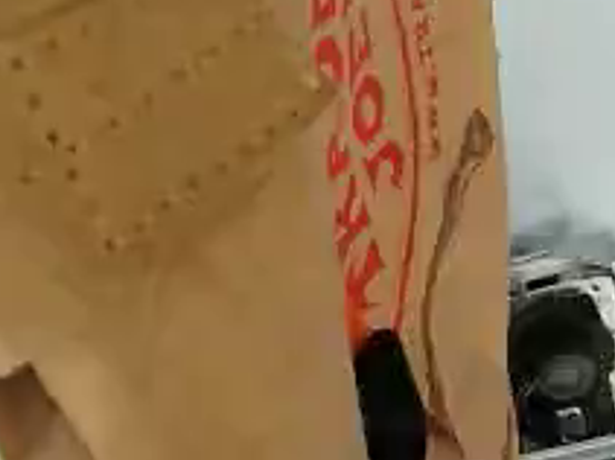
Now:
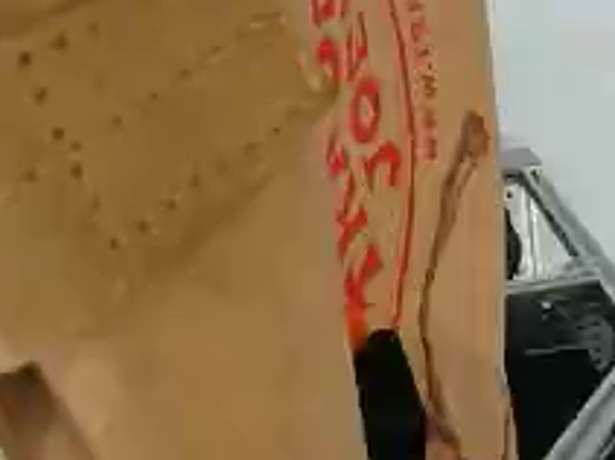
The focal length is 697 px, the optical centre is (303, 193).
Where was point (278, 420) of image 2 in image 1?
moved
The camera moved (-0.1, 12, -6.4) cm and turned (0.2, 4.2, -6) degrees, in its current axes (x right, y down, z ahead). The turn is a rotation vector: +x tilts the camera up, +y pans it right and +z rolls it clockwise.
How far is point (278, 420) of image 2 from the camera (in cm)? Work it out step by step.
Match in image 1: it moved, so can't triangulate
Depth by eye ≈ 11.7 cm
